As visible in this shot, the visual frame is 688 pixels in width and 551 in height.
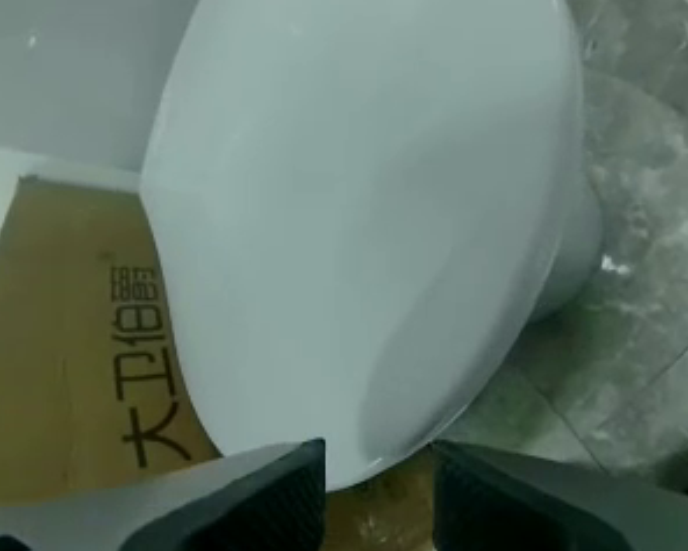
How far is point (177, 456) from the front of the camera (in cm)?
36.9

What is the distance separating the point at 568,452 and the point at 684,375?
0.180 m

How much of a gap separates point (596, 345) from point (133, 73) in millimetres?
652

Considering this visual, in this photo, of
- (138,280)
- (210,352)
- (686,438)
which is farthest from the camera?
(138,280)

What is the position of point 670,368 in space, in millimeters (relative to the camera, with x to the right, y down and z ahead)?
(381, 110, 305)

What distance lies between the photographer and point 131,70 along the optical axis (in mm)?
343

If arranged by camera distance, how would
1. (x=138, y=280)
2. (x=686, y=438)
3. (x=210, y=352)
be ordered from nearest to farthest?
(x=210, y=352)
(x=686, y=438)
(x=138, y=280)

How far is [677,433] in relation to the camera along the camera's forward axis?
0.286 metres

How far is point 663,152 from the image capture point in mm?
324

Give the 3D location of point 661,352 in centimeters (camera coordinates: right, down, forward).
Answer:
(37.4, 9.2, 31.6)

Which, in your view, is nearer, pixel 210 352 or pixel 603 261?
pixel 210 352

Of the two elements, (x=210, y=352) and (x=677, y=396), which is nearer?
(x=210, y=352)

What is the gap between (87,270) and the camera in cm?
50.1

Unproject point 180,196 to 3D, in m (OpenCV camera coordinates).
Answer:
(-0.150, -0.072, 0.306)

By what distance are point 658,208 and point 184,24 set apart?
0.599m

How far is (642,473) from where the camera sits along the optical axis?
307 mm

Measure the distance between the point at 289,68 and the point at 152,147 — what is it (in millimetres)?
279

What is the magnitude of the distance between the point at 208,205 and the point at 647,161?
500 mm

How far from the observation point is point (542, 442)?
0.412 meters

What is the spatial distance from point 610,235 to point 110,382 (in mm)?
663

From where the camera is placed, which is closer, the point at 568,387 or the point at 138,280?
the point at 568,387

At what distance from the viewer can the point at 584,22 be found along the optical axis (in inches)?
15.60

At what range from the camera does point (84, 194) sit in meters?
0.627
